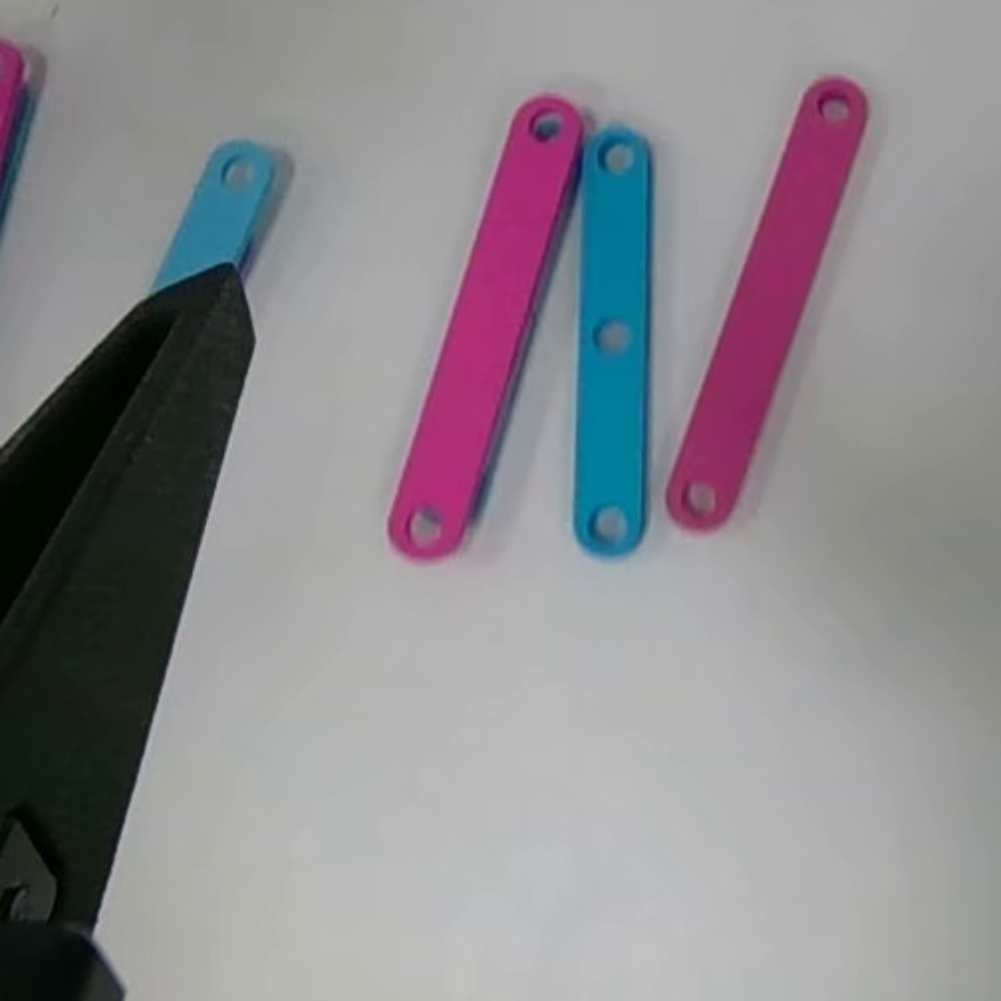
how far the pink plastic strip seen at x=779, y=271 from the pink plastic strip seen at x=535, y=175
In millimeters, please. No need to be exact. 71 mm
